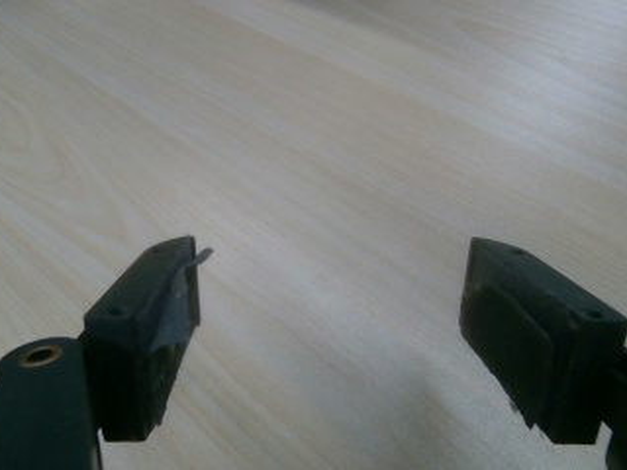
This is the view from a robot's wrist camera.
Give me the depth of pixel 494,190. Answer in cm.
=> 16.9 cm
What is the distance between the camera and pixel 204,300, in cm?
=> 14.8 cm
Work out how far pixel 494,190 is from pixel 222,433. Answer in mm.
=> 132 mm
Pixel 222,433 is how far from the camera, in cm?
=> 12.6 cm
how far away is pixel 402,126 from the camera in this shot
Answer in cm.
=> 18.9 cm
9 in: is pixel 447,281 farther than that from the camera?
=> no
